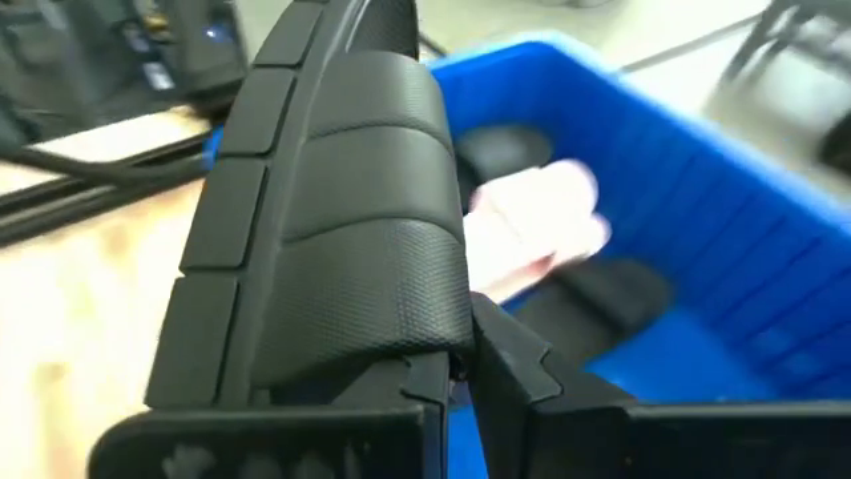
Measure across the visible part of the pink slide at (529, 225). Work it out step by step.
True size ≈ 12.4 cm
Edges: (514, 174), (545, 274)
Size in pixels = √((545 - 514)² + (274 - 174)²) = 105 px
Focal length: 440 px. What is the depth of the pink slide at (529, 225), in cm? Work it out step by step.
Distance from the camera = focal length × true size / size in pixels = 440 × 12.4 / 105 = 52.0 cm
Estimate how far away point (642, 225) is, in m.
0.539
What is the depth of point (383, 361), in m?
0.077
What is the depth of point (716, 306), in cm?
50.0
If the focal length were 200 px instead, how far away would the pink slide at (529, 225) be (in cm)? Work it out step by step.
Distance from the camera = focal length × true size / size in pixels = 200 × 12.4 / 105 = 23.6 cm
